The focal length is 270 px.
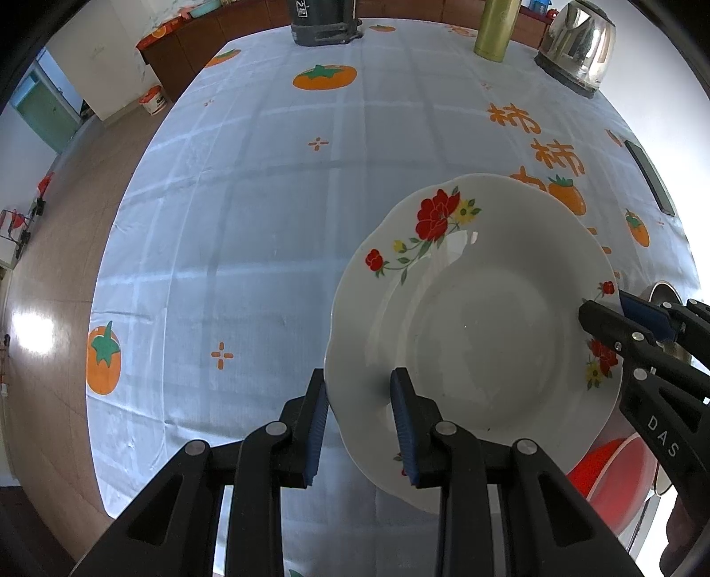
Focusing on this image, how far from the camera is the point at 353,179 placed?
22.5cm

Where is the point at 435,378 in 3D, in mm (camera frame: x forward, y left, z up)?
(135, -40, -38)

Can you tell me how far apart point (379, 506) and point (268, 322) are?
162 millimetres

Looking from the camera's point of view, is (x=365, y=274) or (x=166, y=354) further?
(x=166, y=354)

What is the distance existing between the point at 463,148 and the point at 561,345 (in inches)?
8.34

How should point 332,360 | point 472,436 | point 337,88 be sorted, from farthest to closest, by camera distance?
point 337,88 > point 332,360 > point 472,436

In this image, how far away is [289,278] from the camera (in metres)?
0.20

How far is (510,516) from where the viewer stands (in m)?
0.05

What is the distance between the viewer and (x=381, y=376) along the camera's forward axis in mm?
124

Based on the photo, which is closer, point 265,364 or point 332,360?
point 332,360

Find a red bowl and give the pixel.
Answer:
[617, 479]

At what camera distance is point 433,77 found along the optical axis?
0.27 metres

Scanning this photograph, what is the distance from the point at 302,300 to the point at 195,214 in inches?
6.01

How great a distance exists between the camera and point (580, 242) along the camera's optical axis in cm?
11.4

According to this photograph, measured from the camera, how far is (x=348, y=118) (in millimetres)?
248

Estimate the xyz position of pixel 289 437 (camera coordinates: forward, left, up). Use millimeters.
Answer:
(74, 20, -40)

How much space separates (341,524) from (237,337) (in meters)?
0.17

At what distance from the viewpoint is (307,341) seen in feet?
0.63
